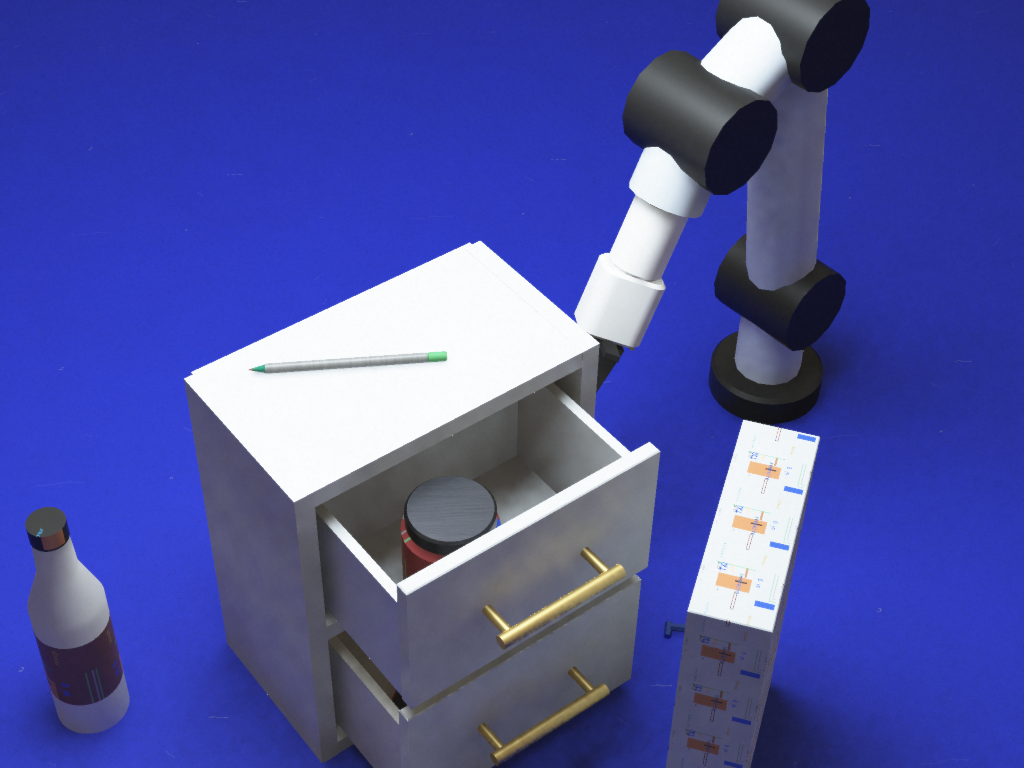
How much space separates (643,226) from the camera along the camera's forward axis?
4.580ft

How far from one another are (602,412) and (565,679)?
0.39 metres

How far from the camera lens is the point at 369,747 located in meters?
1.36

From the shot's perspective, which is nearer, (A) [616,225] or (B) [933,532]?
(B) [933,532]

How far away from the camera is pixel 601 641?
53.97 inches

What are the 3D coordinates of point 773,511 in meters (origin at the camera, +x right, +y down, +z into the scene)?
(0.184, 0.090, 1.199)

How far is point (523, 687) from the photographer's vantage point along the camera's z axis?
1.33m

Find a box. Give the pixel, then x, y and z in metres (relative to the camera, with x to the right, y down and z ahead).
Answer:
(741, 599), at (0.153, 0.144, 1.142)

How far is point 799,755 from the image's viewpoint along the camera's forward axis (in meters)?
1.41

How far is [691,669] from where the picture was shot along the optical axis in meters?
1.18

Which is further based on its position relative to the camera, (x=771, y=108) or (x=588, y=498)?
(x=771, y=108)

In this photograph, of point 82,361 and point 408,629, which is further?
point 82,361

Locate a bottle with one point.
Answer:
(73,630)

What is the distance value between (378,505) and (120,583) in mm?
325

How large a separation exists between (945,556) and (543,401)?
0.46 m

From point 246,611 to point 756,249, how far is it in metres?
0.57

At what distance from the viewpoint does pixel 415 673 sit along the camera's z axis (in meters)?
1.21

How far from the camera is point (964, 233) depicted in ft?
6.27

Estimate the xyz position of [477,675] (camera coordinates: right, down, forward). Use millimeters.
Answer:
(-26, 219, 1282)
